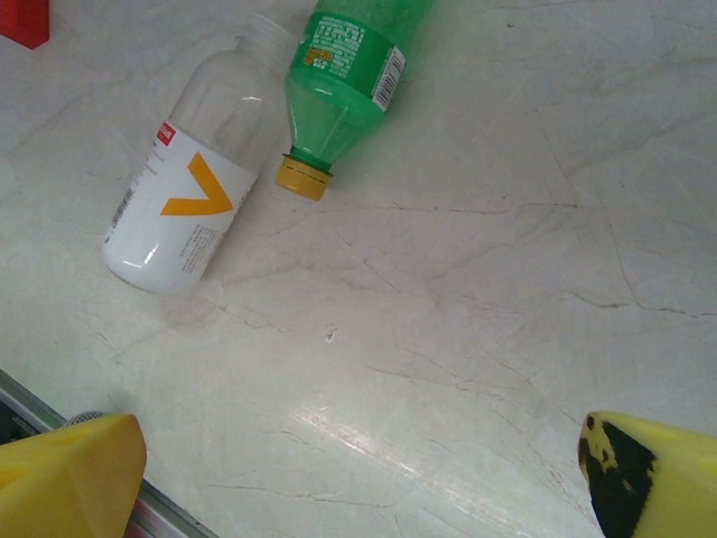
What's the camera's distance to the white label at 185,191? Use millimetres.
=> It's about 263 mm away.
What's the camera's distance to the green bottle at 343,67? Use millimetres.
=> It's about 227 mm away.
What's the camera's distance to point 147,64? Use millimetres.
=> It's about 376 mm away.
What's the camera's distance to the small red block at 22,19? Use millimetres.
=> It's about 423 mm away.
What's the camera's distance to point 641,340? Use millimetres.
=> It's about 211 mm away.
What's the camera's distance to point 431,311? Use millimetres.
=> It's about 255 mm away.
